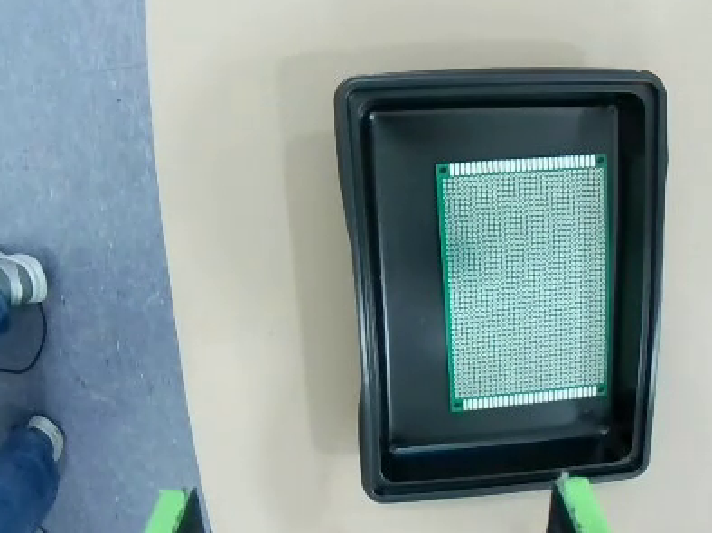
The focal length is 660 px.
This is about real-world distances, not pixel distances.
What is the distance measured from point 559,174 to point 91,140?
3.424 ft

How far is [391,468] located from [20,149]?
111.1 cm

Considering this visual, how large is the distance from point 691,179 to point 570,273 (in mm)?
78

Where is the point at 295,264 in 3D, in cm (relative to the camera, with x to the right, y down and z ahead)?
(-2.7, -0.1, 29.5)

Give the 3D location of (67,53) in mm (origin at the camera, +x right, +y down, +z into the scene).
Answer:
(-536, -399, 1092)

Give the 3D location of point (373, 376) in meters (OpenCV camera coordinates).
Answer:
(0.007, 0.047, 0.274)

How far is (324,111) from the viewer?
0.922 ft

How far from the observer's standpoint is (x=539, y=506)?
1.060 ft

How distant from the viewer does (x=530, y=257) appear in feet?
0.958

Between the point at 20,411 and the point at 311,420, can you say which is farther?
the point at 20,411

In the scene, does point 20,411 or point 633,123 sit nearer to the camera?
point 633,123

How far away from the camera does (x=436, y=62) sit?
27.6cm

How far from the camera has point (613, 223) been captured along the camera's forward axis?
0.944ft

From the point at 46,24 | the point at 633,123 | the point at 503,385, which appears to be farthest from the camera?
the point at 46,24

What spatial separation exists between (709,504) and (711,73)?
0.241 metres

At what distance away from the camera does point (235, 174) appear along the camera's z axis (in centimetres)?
28.7

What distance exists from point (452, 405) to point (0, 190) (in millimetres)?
1143

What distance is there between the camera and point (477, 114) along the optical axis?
10.91 inches

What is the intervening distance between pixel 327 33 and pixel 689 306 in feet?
0.717

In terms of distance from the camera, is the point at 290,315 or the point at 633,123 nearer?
the point at 633,123

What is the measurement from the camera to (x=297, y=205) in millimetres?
290

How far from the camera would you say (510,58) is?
27.5 cm

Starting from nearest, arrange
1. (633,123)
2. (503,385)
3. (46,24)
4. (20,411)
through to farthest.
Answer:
(633,123)
(503,385)
(46,24)
(20,411)
